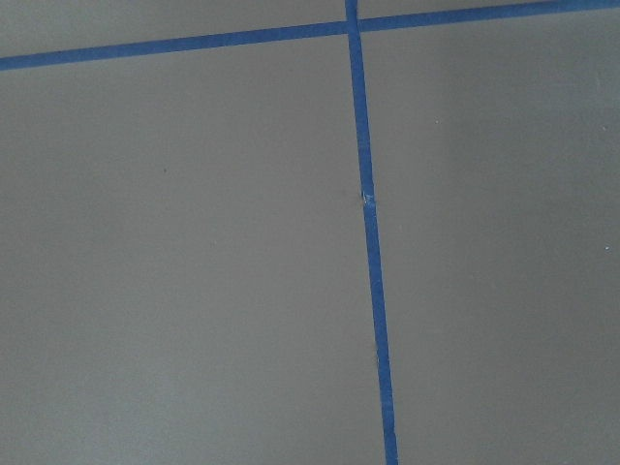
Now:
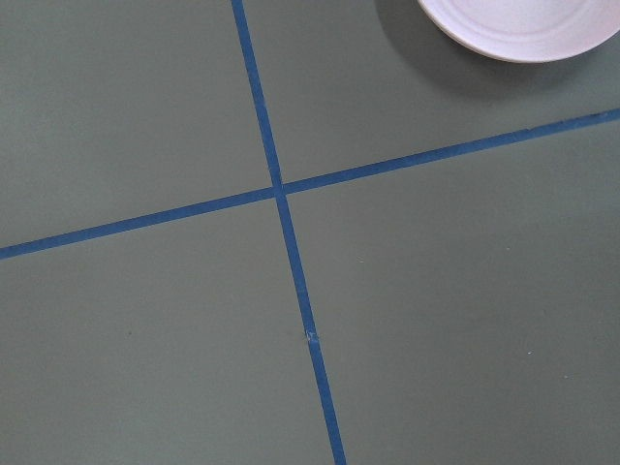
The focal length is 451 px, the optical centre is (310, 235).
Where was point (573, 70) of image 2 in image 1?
out of view
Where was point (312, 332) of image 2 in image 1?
[369, 195]
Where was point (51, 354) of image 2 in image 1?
[74, 183]
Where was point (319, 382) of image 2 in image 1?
[369, 250]
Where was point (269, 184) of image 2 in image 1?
[343, 17]
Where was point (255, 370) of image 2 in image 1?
[300, 229]
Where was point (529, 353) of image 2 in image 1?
[606, 248]
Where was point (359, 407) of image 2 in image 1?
[410, 283]
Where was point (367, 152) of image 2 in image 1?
out of view
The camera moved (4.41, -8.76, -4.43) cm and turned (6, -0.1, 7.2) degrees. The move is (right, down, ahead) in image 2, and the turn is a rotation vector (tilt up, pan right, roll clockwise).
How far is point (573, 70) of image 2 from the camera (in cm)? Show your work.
Same point in image 1: out of view, so can't triangulate
Depth by eye ≈ 41.1 cm
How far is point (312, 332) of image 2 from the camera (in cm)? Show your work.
Same point in image 1: (369, 195)
Lens distortion: small
Corrected for the turn = (369, 195) rotated by (-6, 0.1, -7.2) degrees = (367, 235)
Disparity in y = 235 − 332 = -97 px
Pixels from centre = 235 − 235 = 0 px
Depth = (focal length × move down − pixels from centre × move ahead) / disparity = (451 × (-8.76) − 0 × (-4.43)) / (-97) = (-3950.76 − 0) / (-97) = -3950.76 / (-97) = 40.7 cm
